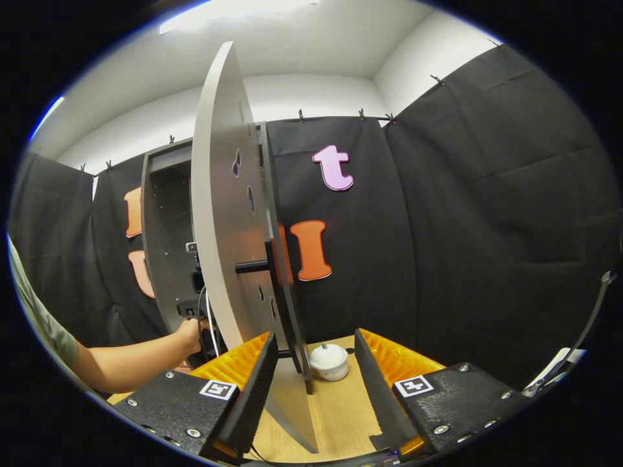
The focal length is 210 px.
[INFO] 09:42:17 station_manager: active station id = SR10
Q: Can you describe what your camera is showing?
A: A gripper faces an open grey cabinet door and a small white lidded pot on a wooden table, with a person's arm reaching in at the left and colourful letters on black curtains behind.
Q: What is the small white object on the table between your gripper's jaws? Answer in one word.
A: Pot
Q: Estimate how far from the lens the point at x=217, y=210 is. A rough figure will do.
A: Roughly 0.14 m.
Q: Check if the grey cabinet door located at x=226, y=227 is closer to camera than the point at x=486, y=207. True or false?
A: True.
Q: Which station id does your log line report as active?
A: SR10
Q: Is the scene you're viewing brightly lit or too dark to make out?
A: Brightly lit
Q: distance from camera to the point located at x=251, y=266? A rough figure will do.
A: Roughly 0.15 m.
